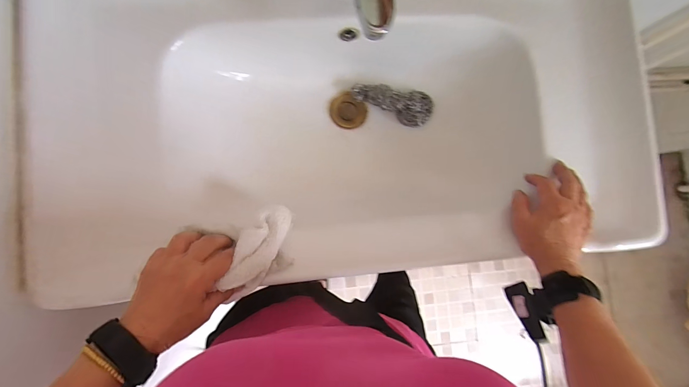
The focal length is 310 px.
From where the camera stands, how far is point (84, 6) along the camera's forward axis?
381 millimetres

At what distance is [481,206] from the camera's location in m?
0.455

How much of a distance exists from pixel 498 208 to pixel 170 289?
41.9 centimetres

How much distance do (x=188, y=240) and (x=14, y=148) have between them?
8.68 inches

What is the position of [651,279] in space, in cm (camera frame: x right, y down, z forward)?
(124.5, 35.1, 126.0)

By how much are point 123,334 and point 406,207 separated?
376 mm

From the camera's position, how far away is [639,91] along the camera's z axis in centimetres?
42.8

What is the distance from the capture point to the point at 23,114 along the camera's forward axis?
1.172 ft

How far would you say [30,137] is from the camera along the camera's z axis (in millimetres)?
349

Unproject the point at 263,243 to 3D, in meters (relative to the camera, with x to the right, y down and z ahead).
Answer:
(-0.096, 0.059, 0.367)

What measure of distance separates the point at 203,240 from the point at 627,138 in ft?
1.900

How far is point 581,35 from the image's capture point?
1.503ft

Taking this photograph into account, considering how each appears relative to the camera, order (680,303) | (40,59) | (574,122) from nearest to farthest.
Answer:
(40,59), (574,122), (680,303)

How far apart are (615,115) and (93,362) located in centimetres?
67.3

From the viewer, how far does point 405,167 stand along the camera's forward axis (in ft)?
1.717

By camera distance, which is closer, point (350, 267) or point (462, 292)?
point (350, 267)

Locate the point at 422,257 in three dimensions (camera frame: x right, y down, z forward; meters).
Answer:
(0.111, 0.091, 0.439)

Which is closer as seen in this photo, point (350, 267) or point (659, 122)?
point (350, 267)

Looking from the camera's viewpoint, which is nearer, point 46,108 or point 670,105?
point 46,108

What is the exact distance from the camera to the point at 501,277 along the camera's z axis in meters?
1.203

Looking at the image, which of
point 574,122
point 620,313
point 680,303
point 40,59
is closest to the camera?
point 40,59

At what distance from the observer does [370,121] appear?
555 mm

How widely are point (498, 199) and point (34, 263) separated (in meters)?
0.584
